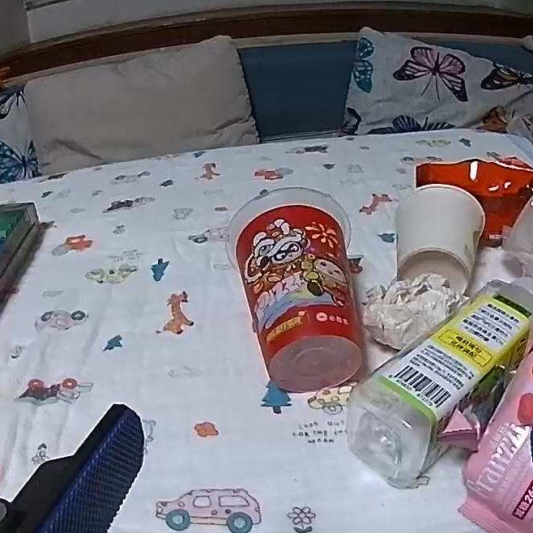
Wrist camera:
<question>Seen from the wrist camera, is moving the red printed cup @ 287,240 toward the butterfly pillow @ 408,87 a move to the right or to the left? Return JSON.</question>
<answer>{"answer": "right"}</answer>
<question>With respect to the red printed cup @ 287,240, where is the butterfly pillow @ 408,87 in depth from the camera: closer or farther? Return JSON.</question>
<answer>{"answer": "farther"}</answer>
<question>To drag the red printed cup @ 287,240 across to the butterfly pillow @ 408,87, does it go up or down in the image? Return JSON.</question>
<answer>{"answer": "up"}</answer>
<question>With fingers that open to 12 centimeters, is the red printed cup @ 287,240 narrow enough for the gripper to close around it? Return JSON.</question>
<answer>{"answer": true}</answer>
